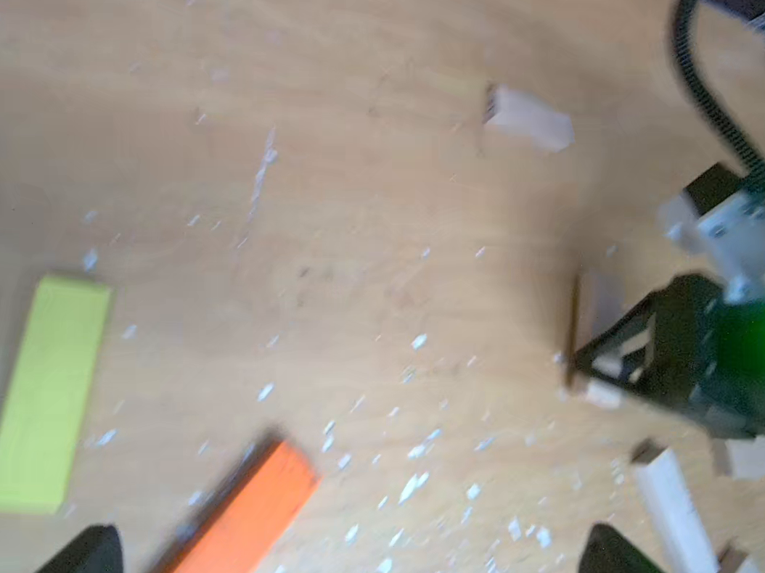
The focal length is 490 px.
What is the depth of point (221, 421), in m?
0.250
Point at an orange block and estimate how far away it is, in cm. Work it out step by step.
Location: (230, 550)
Edge pixels: (205, 524), (257, 565)
Apparent span = sqrt((257 - 205)^2 + (565 - 524)^2) = 66 px
Real span ≈ 3.1 cm
Depth = focal length * real span / apparent span = 490 * 3.1 / 66 = 23.0 cm
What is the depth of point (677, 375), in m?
0.251
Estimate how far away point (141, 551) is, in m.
0.222
